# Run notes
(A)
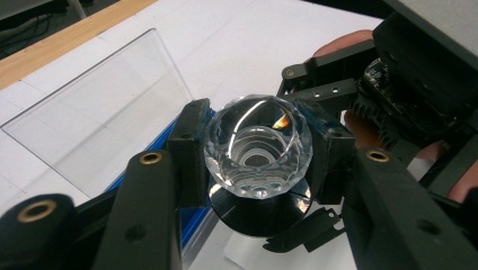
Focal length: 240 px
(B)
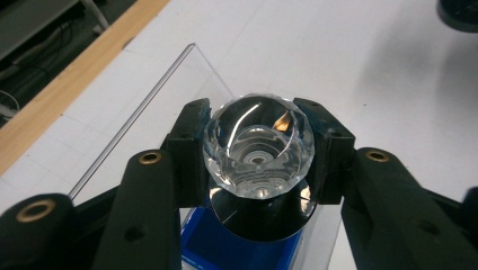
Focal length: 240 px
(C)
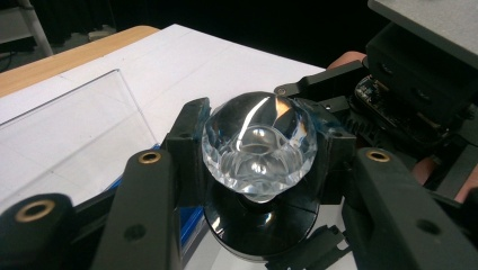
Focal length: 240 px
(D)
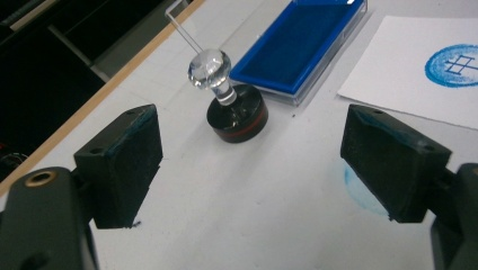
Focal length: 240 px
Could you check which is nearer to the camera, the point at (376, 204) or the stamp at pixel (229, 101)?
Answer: point at (376, 204)
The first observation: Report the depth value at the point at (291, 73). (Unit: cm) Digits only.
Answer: 15.3
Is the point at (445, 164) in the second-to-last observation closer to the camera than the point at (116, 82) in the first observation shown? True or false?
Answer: True
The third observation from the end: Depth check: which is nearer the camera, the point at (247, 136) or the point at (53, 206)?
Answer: point at (53, 206)
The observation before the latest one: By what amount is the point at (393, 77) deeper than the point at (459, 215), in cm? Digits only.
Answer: 4.1
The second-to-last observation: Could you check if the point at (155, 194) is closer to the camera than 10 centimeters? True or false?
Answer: True
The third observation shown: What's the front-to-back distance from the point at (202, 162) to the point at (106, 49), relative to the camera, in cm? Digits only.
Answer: 36.8
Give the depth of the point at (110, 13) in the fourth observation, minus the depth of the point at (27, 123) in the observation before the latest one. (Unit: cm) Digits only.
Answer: 131.2
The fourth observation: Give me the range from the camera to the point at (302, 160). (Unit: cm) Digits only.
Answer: 18.1
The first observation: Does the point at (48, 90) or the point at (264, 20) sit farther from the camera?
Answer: point at (264, 20)
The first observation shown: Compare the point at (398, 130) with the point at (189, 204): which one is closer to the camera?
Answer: point at (189, 204)
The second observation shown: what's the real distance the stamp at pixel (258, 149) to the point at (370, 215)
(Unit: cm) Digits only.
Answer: 4.2
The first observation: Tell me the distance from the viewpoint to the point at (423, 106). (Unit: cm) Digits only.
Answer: 11.6
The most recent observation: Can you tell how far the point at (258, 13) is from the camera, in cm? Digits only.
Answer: 34.1
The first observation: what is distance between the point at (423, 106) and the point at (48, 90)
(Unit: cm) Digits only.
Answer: 37.2
